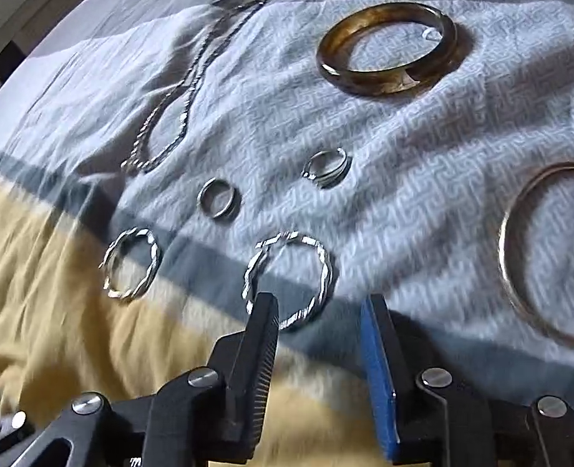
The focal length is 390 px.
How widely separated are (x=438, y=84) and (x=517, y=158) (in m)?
0.052

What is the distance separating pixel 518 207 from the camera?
11.9cm

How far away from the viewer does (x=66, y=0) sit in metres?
1.024

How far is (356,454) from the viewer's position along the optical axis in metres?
0.107

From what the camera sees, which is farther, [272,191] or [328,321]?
[272,191]

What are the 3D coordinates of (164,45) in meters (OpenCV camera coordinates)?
(-0.106, -0.154, 0.283)

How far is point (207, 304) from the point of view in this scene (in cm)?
15.8

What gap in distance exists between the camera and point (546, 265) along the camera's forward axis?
0.107m

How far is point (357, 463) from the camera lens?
105mm

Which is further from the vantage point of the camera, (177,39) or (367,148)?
(177,39)

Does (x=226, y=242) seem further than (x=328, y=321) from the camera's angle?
Yes

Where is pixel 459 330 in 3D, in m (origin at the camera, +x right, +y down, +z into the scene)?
(0.054, 0.032, 0.111)

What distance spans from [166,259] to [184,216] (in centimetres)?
2.3

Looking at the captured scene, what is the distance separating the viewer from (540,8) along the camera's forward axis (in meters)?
0.147

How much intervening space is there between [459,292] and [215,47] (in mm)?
233

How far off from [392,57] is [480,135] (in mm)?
67

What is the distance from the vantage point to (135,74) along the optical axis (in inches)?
11.13

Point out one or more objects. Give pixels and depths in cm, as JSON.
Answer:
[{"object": "bed", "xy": [529, 104], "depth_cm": 13.2}]
